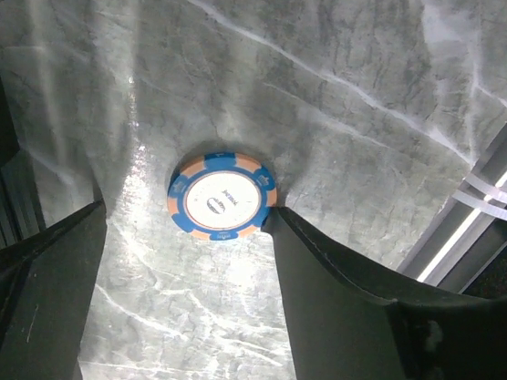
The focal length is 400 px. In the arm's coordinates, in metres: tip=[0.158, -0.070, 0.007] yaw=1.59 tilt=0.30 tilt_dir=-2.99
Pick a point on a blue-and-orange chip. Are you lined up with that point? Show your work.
Blue-and-orange chip: pixel (222, 197)
Where the gripper would land: (187, 212)
Offset right in the image ≈ 0.013 m
Offset up in the image ≈ 0.009 m
Image right, in the arm's axes = (cos(yaw), sin(yaw)) = (cos(1.59), sin(1.59)) = (-0.019, 1.000)
Image up, in the arm's axes = (-sin(yaw), cos(yaw)) = (-1.000, -0.019)
Move = offset right × image right + offset up × image up = 0.013 × (-0.019, 1.000) + 0.009 × (-1.000, -0.019) = (-0.009, 0.013) m
New position = tip + move = (0.158, -0.070) + (-0.009, 0.013) = (0.149, -0.057) m
Distance to move = √((-0.009)² + 0.013²) = 0.016 m
Lined up (within 0.02 m)? 0.016 < 0.02, so yes
